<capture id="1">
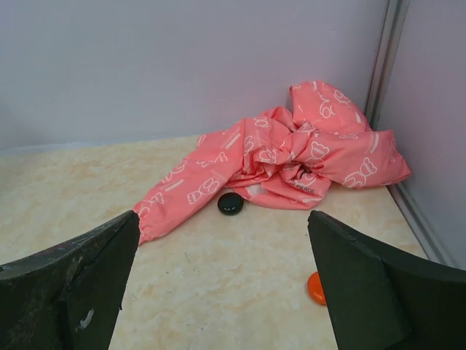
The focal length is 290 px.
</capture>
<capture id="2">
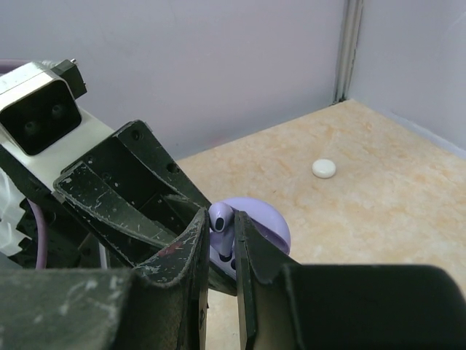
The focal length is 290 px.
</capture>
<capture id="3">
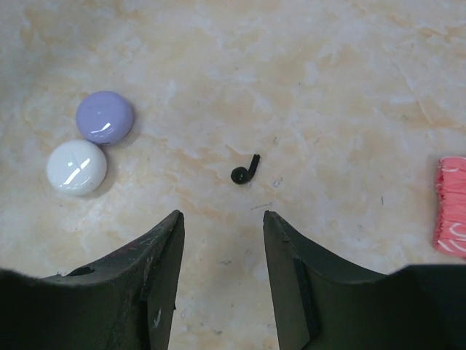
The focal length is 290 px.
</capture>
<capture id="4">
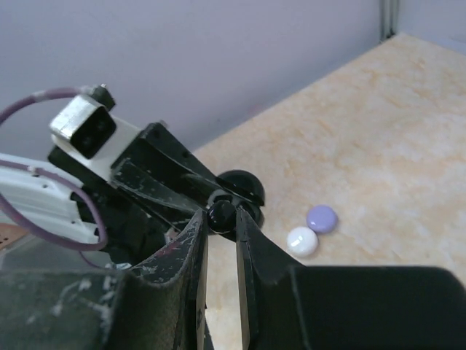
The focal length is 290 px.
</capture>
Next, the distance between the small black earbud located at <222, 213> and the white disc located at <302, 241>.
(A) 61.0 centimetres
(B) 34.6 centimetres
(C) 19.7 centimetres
(B) 34.6 centimetres
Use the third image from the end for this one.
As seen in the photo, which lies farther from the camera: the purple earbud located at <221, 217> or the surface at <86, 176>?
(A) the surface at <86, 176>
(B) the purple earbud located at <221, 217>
(A) the surface at <86, 176>
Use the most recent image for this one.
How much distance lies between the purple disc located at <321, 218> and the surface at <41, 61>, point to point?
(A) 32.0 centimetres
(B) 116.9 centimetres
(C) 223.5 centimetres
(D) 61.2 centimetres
(D) 61.2 centimetres
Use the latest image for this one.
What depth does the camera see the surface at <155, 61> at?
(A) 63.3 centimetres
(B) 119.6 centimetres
(A) 63.3 centimetres
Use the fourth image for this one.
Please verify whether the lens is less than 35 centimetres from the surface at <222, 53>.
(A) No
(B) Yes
(A) No
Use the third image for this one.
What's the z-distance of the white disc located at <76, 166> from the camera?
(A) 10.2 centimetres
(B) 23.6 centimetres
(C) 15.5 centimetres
(B) 23.6 centimetres
